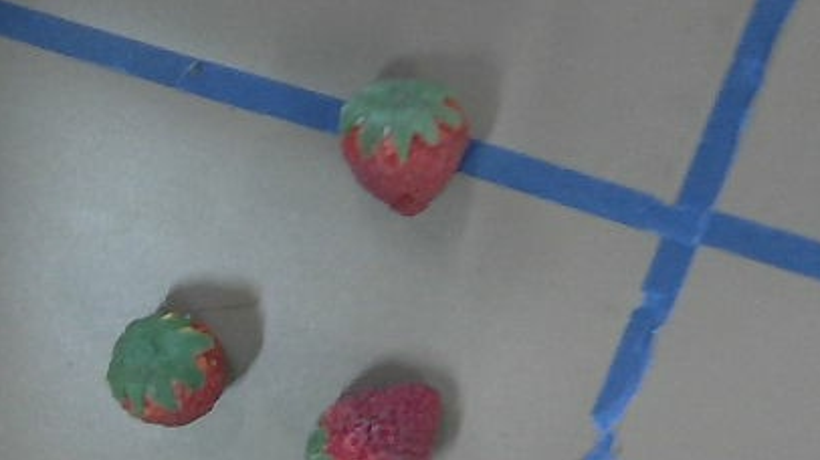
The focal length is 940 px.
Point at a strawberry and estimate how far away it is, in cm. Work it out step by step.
Pixel: (402, 130)
Edge pixels: (362, 182), (445, 89)
Span in the image = sqrt((445 - 362)^2 + (182 - 89)^2) = 125 px
True span: about 3.1 cm
Depth = focal length * true span / span in the image = 940 * 3.1 / 125 = 23.3 cm
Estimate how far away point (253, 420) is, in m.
0.277
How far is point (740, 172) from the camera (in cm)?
24.1
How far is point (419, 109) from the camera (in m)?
0.226
